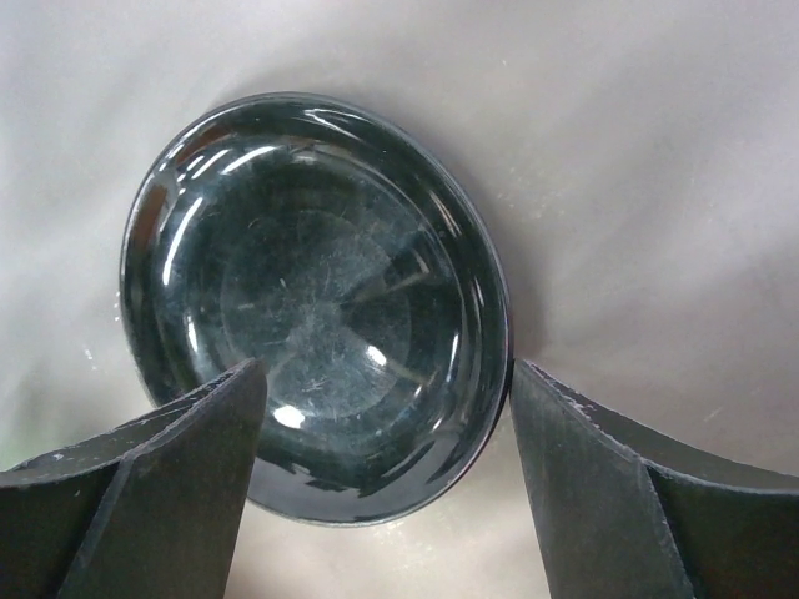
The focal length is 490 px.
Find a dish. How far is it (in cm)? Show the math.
Position in the image: (311, 287)
Endpoints: (166, 148), (472, 462)
Span in the image = √((472 - 166)² + (462 - 148)²) = 438 px
Real span ≈ 14.7 cm
Distance from the camera = focal length · real span / span in the image = 490 · 14.7 / 438 = 16.4 cm
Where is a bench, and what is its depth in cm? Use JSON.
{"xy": [649, 150], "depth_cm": 13.0}
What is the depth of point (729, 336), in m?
0.133
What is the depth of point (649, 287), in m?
0.137
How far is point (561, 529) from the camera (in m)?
0.103
